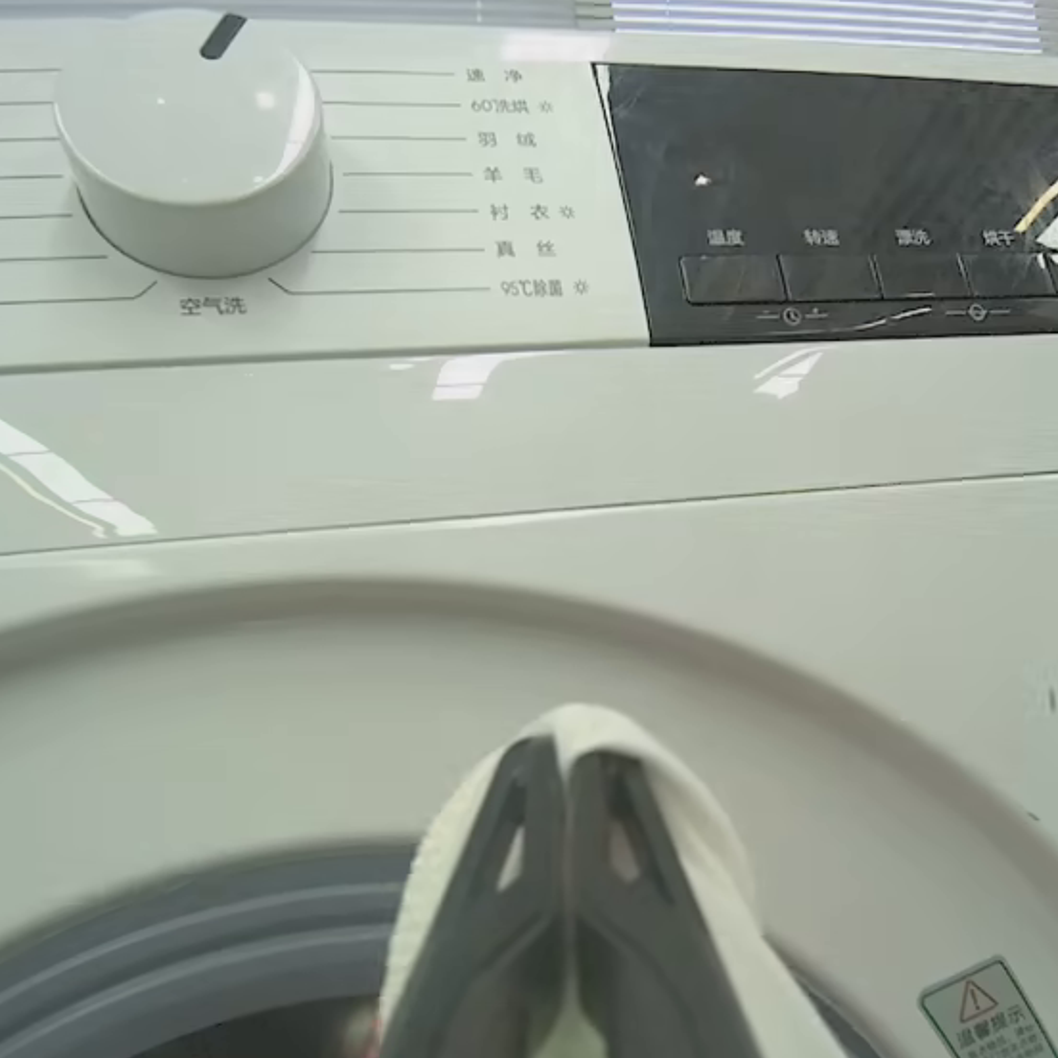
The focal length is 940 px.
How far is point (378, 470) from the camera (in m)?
0.194
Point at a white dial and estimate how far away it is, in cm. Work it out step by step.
Position in the image: (188, 102)
Opposite edges: (157, 11), (239, 273)
Size in pixels = √((239 - 157)² + (273 - 11)²) = 275 px
Real size ≈ 5.6 cm
Depth = focal length × real size / size in pixels = 940 × 5.6 / 275 = 19.1 cm
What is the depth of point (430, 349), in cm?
20.1
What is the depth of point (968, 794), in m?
0.223
